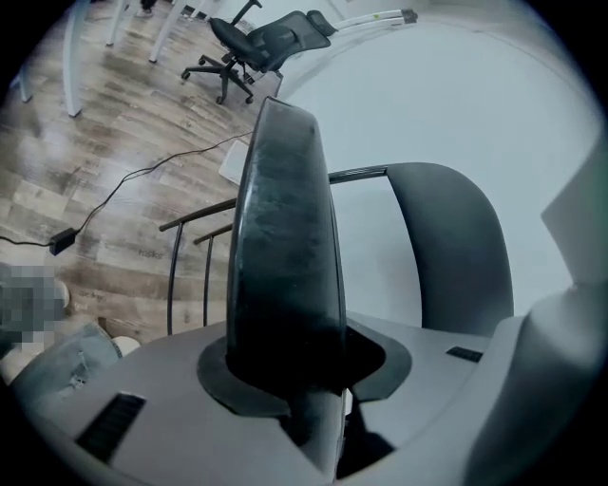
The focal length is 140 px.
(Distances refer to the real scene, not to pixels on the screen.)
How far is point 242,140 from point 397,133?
1.010 metres

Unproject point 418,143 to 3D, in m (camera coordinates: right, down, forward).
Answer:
(0.338, -0.292, 0.309)

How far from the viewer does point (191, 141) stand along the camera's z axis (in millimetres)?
593

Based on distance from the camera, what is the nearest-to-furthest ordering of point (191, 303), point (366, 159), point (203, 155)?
point (366, 159) → point (191, 303) → point (203, 155)

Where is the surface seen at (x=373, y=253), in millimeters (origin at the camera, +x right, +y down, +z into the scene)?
(182, 32, 354)

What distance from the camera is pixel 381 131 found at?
1.285 ft

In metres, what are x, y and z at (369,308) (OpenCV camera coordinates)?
(0.165, 0.171, 0.331)

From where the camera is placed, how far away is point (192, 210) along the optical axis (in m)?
0.589

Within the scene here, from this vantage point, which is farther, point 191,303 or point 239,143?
point 239,143

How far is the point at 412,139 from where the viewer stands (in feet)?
1.051

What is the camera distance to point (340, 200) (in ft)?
1.481

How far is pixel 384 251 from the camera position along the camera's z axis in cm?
33.8

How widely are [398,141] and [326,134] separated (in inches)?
13.17

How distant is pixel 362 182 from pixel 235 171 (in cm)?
69.6

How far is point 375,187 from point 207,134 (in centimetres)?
101.1

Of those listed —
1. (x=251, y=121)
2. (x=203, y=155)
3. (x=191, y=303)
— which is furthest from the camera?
(x=251, y=121)

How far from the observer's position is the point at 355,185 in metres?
0.425

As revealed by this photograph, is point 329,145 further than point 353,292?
Yes

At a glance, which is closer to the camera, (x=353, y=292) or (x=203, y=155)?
(x=353, y=292)

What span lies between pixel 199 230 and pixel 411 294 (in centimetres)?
84.3

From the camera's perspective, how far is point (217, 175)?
0.714 meters

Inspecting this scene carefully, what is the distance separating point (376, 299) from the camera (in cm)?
32.4

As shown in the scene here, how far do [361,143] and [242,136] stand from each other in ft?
3.036
